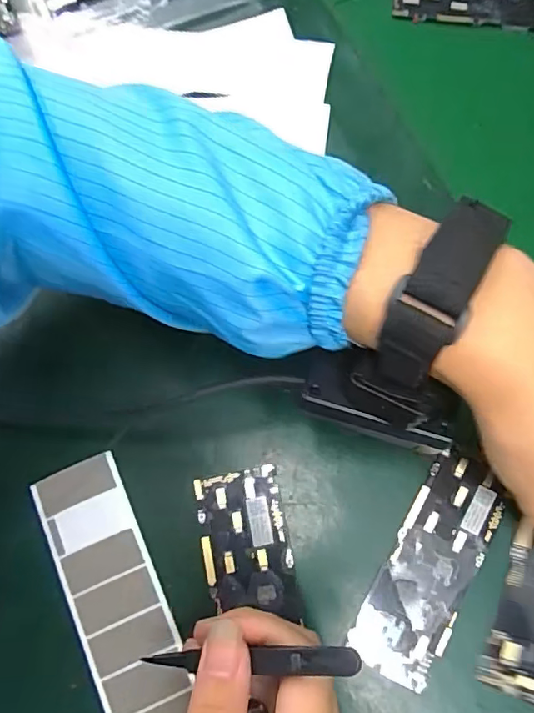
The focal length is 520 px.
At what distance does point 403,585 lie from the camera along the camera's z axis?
0.243 m

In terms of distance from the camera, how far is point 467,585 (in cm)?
24.0

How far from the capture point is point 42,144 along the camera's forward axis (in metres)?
0.203

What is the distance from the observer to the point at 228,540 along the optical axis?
264 millimetres

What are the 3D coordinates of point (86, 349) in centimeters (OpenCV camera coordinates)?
(-10.5, 0.1, 32.8)

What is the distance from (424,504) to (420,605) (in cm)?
5.2

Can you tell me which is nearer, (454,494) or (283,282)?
(283,282)

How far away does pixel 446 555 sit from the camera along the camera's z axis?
9.69 inches

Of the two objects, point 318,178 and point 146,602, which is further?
point 146,602

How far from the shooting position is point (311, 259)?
188 millimetres

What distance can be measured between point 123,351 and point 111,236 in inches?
5.17

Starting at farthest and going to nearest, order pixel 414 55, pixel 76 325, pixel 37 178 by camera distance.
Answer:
1. pixel 414 55
2. pixel 76 325
3. pixel 37 178

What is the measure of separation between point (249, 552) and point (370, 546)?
6.3 centimetres

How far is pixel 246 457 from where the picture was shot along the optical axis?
27.9cm

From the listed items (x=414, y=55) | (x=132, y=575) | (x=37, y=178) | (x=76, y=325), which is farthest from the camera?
(x=414, y=55)

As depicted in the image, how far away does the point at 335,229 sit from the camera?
0.617ft

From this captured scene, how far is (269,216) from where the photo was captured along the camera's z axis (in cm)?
19.1

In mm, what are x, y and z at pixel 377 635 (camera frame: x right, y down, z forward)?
(56, 140, 235)

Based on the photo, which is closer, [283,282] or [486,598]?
[283,282]

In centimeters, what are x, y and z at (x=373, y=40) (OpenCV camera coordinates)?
(7.7, -20.9, 38.6)

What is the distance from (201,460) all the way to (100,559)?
0.236 ft

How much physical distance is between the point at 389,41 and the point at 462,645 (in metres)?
0.388

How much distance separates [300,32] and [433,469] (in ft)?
0.983
